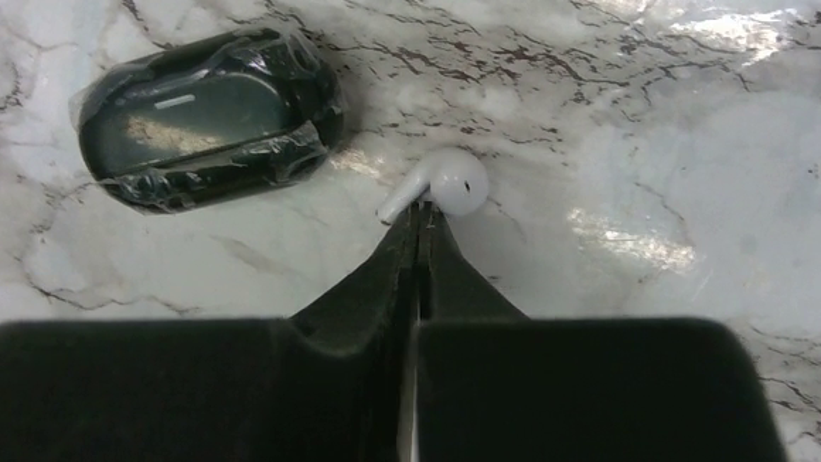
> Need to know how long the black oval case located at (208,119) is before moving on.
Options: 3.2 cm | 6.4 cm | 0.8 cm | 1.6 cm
6.4 cm
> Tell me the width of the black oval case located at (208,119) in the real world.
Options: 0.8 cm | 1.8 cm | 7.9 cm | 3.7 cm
3.7 cm
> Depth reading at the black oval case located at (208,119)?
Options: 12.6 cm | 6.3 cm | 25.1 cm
12.6 cm
